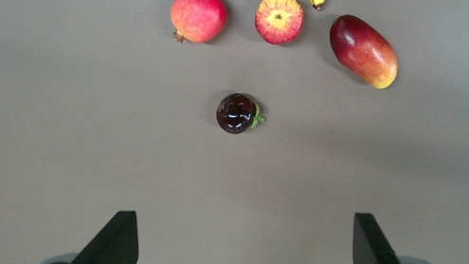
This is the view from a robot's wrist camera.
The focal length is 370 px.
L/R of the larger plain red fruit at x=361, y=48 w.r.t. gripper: right
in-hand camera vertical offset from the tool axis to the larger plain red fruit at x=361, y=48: 9.3 cm up
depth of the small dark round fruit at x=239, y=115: 54.9 cm
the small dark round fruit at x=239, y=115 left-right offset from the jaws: 3.4 cm to the left
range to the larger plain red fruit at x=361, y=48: 51.3 cm
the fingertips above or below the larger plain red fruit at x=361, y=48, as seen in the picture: below
